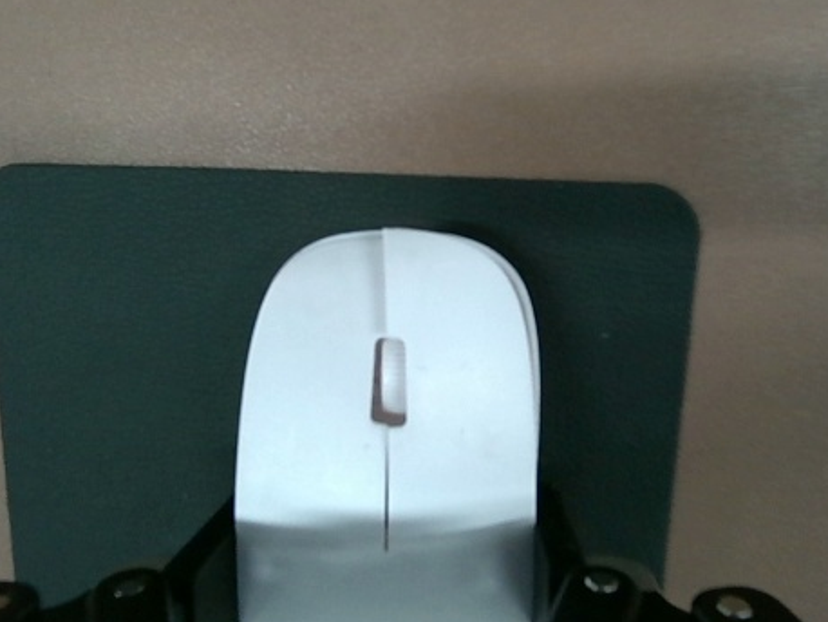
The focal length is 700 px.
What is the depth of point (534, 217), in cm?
14.9
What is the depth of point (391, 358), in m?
0.130
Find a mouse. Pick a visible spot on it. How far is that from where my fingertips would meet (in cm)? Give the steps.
Where the fingertips would meet: pixel (393, 540), depth ≈ 16.4 cm
Mouse: pixel (389, 404), depth ≈ 13.0 cm
Forward = object depth − fingertip depth = 13.0 − 16.4 = -3.4 cm
Right of the fingertips ≈ 0.1 cm
Down from the fingertips ≈ -3.8 cm
Total distance = √(forward² + right² + down²) = √((-3.4)² + 0.1² + (-3.8)²) = 5.1 cm
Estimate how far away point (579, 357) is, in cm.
15.4
